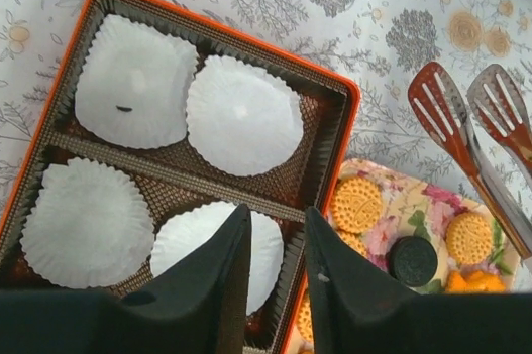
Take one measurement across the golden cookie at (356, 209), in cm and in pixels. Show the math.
Actual span ≈ 4.6 cm
Edge pixels: (356, 178), (356, 232)
Apparent span = 232 - 178 = 54 px
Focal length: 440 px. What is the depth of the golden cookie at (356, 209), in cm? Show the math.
Depth = focal length * actual span / apparent span = 440 * 4.6 / 54 = 37.5 cm
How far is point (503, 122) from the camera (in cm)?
30.1
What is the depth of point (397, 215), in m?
0.393
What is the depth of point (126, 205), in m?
0.312
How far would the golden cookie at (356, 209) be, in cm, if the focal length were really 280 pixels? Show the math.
Depth = focal length * actual span / apparent span = 280 * 4.6 / 54 = 23.9 cm
